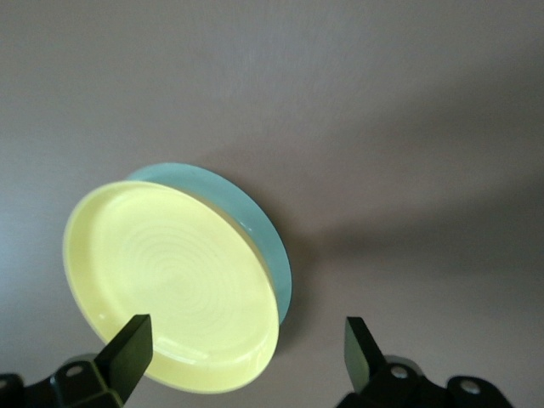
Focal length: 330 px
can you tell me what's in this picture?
a pale yellow plate overlaps a light blue one on a plain grey surface, with two black gripper fingers at the bottom edge.
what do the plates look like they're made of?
they look like plastic.
distance camera the yellow plate located at (x=171, y=285)
I need it in millimetres. Just the number.
274
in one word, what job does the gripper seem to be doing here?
stacking
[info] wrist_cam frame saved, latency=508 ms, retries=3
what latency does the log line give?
the latency is 508 ms.
